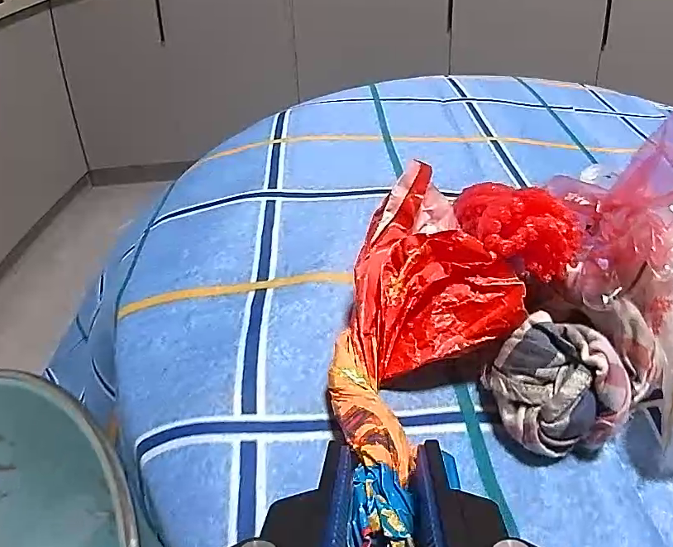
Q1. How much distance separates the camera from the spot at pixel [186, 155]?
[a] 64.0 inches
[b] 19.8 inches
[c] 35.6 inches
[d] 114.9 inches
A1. a

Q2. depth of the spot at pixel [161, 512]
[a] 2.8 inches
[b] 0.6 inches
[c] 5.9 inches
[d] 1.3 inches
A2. c

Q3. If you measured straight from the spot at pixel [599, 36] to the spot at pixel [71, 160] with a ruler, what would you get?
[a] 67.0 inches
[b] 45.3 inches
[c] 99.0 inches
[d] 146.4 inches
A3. a

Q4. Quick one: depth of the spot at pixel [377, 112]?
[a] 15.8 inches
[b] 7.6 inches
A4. a

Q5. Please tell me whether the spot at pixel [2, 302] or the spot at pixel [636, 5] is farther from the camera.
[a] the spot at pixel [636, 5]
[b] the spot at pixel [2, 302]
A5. b

